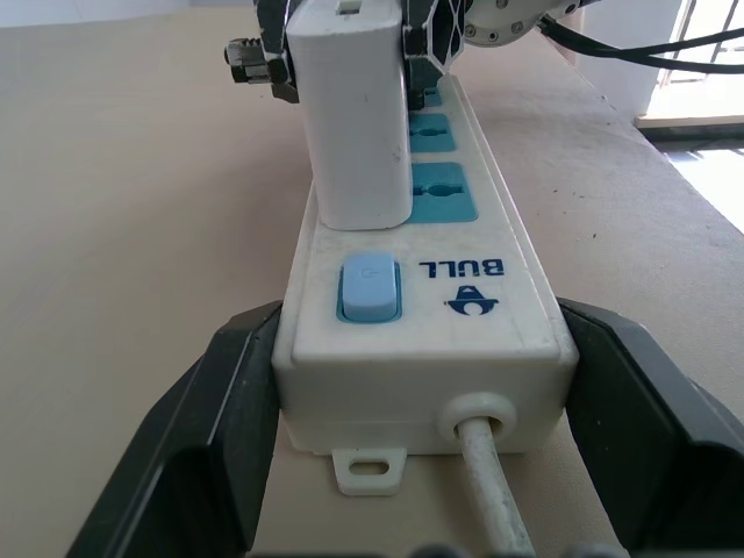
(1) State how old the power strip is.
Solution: Can't tell from the photo.
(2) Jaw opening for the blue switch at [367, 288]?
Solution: around 0.012 meters
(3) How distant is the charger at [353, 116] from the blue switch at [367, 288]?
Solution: around 0.036 meters
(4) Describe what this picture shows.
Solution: A black gripper holds a white power strip with a blue switch and blue sockets above a pale surface, with a white plug-like block on the strip and another robotic gripper near the top.
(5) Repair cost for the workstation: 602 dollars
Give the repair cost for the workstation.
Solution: The repair cost for the workstation is 602 dollars.
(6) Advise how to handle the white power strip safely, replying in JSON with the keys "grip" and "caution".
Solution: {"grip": "Hold it firmly by the sides of its casing, not by the cord.", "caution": "Keep it dry and avoid pulling on the cable or poking anything into the sockets."}
